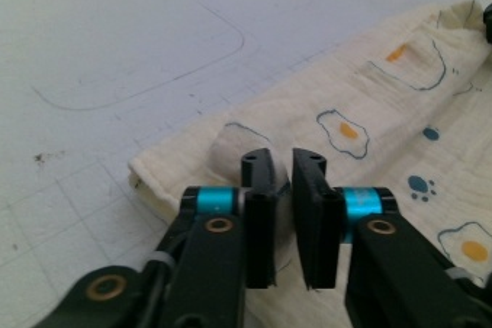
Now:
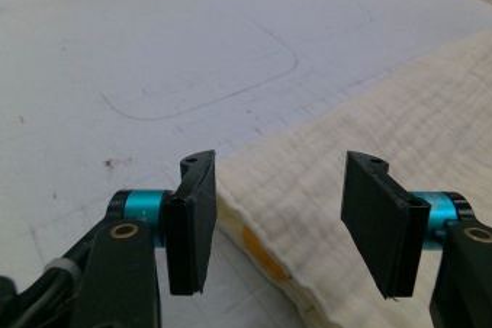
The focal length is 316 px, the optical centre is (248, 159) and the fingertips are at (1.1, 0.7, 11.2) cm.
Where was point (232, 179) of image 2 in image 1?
[161, 167]
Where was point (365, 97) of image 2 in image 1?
[306, 74]
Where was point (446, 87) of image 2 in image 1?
[385, 60]
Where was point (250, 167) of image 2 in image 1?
[181, 154]
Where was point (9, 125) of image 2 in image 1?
out of view
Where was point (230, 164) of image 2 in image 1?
[160, 152]
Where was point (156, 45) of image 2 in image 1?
[94, 32]
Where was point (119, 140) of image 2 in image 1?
[51, 133]
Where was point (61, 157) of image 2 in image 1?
out of view
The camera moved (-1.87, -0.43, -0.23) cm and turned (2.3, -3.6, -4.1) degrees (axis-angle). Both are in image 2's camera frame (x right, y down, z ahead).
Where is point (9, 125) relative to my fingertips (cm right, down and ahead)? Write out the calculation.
In image 1: out of view, so can't triangulate
Depth by eye ≈ 16.1 cm
Right of the camera ≈ -12.4 cm
Down from the camera ≈ -1.8 cm
Offset = (right, down, depth) − fingertips = (-12.4, -1.8, 16.1) − (1.1, 0.7, 11.2) = (-13.5, -2.5, 4.9) cm
Would closing now pinch that exact spot? no
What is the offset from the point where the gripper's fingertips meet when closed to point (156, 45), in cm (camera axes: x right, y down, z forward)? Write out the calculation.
In image 1: (94, 32)
Lens distortion: small
Without the rotation = (94, 32) rotated by (-2.3, 3.6, 4.1) degrees = (129, 40)
Parallax in x = 129 − 156 = -27 px
Pixels from centre = 129 − 248 = -119 px
Depth = (focal length × move right − pixels from centre × move ahead) ÷ parallax = (316 × (-1.87) − (-119) × (-0.23)) ÷ (-27) = (-590.92 − 27.37) ÷ (-27) = -618.29 ÷ (-27) = 22.9 cm
Right of the camera = (x − centre x) × depth ÷ focal length = (156 − 248) × 22.9 ÷ 316 = -6.7 cm
Down from the camera = (y − centre y) × depth ÷ focal length = (45 − 159) × 22.9 ÷ 316 = -8.3 cm
Offset = (right, down, depth) − fingertips = (-6.7, -8.3, 22.9) − (1.1, 0.7, 11.2) = (-7.8, -9.0, 11.7) cm
Would closing now pinch that exact spot? no
